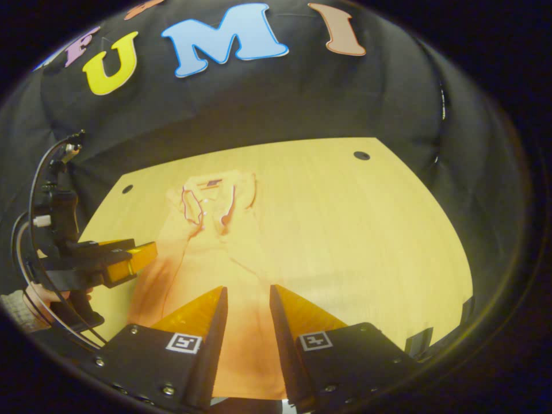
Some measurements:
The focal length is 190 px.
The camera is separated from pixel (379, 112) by 57.0 centimetres.
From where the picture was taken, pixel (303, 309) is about 10.7 centimetres away.
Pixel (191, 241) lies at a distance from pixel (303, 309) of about 29.1 centimetres.
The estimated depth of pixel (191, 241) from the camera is 33.1 centimetres.
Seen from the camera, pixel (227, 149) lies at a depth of 69.4 centimetres.
